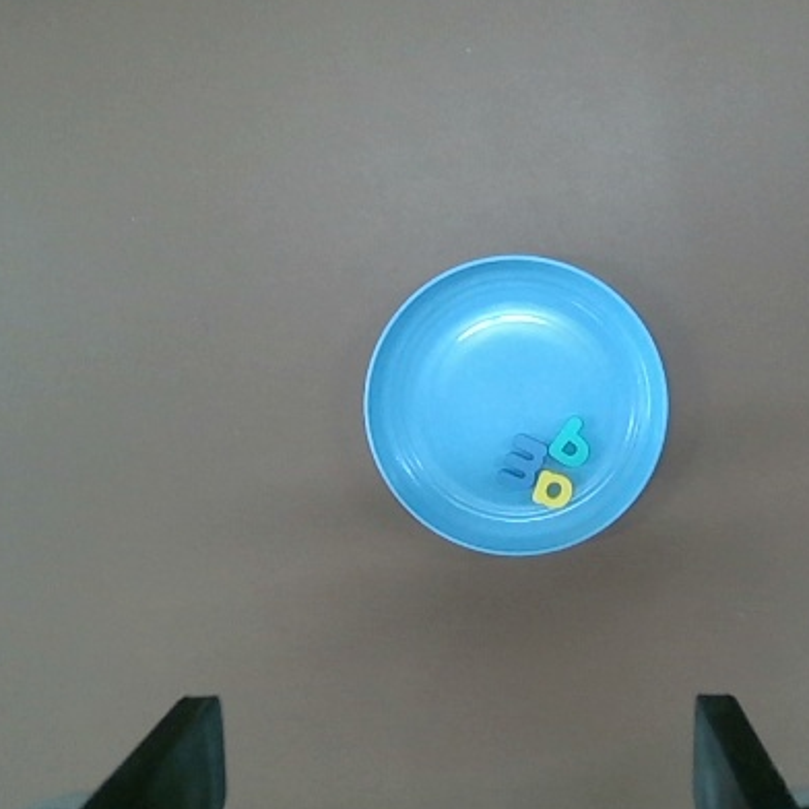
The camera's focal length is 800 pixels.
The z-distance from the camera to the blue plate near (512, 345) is 534 mm.
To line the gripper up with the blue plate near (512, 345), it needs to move 10 mm to the right.
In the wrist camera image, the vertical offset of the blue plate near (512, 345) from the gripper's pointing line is 73 mm up.
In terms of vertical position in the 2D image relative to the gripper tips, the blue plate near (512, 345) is further up.
